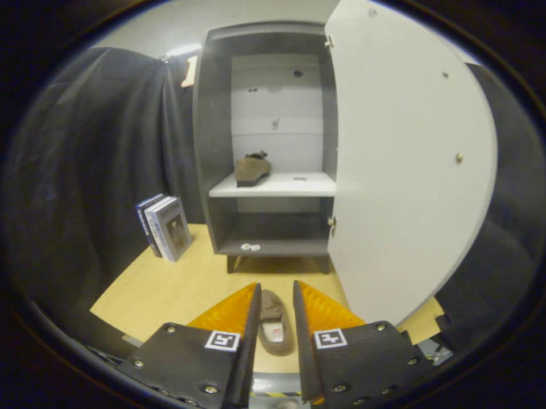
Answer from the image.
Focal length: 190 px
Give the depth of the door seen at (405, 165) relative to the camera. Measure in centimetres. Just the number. 17.8
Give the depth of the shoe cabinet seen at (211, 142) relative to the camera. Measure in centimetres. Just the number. 47.6
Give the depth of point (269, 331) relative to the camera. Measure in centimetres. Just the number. 32.7
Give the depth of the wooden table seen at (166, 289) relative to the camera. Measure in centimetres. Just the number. 48.2
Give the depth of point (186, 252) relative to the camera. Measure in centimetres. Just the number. 69.9
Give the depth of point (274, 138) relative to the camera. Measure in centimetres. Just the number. 65.8
